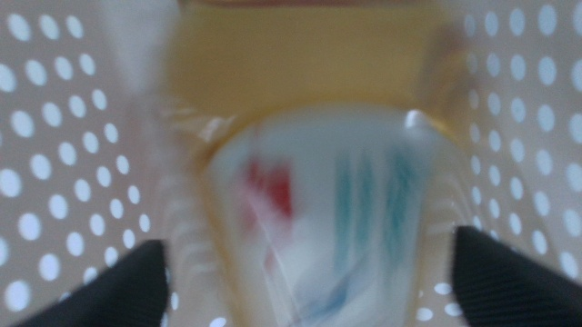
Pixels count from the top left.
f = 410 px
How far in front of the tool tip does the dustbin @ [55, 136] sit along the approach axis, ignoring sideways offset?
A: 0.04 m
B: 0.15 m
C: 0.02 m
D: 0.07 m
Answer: D: 0.07 m
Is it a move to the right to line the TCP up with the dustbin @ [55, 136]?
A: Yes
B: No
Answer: B: No
